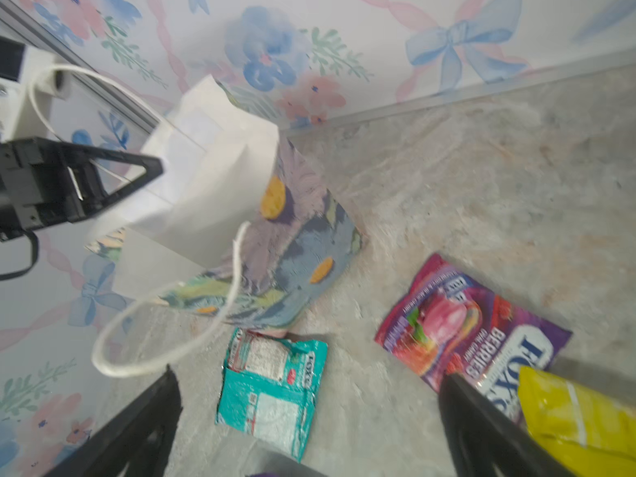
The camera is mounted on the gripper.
Suppose the frame were flipped horizontally; would the yellow pouch located at (602,437) then be leftward of the packet located at (452,329)?
Answer: Yes
If the yellow pouch located at (602,437) slid into the packet located at (452,329), which way would the packet located at (452,329) get knocked from the camera's view, left or right?
Answer: Left
